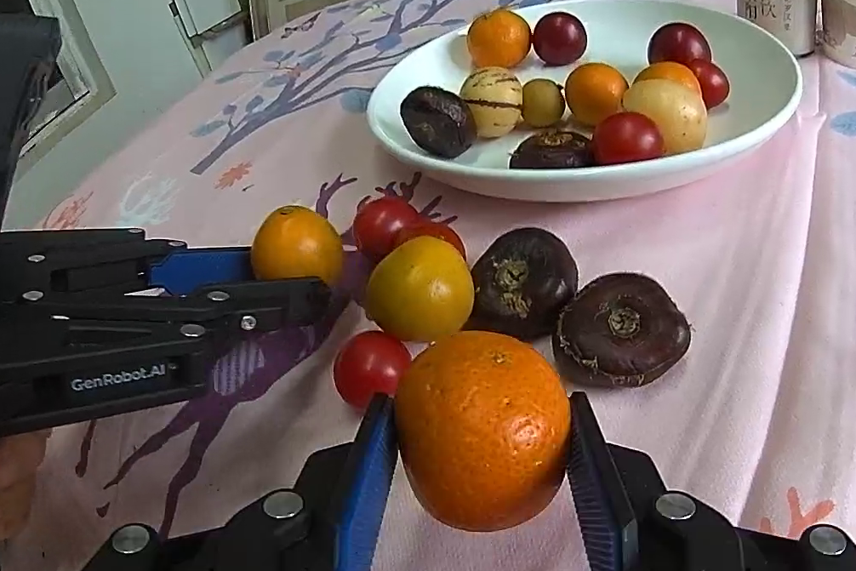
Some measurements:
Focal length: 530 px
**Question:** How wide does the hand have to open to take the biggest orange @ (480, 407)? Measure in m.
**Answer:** 0.036 m.

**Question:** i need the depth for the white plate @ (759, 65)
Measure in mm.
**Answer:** 269 mm.

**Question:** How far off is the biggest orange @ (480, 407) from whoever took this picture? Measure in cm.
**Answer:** 10.2 cm.

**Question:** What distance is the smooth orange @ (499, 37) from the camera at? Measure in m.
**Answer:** 0.334 m.

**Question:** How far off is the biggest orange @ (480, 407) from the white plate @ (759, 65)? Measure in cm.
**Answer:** 28.4 cm.

